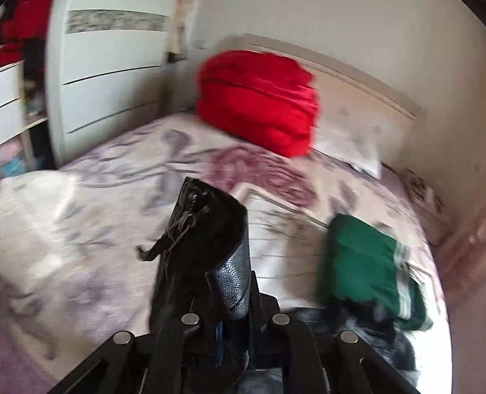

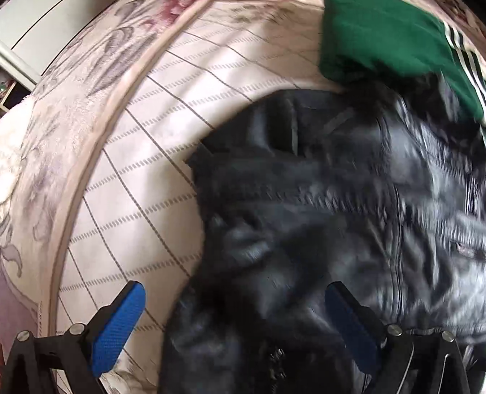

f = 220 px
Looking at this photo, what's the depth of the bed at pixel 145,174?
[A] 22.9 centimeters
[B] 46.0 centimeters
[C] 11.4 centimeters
A

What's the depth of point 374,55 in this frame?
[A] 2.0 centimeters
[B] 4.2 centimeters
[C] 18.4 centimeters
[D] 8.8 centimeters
C

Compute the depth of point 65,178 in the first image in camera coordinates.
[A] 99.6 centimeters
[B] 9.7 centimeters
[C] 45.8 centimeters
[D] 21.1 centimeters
C

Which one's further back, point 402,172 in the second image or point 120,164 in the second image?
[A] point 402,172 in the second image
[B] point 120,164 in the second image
B

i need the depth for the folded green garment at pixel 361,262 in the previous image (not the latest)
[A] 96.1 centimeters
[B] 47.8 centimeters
B

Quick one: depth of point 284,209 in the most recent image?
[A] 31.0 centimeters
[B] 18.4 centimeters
B

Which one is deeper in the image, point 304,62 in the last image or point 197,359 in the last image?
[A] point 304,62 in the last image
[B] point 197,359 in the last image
A

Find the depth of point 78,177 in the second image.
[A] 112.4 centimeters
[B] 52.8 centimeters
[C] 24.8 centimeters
C

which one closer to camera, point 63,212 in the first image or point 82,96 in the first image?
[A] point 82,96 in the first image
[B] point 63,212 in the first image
B

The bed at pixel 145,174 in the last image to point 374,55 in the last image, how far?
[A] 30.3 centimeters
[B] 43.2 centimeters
A

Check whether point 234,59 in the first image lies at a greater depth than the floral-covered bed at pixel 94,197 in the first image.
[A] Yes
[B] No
A

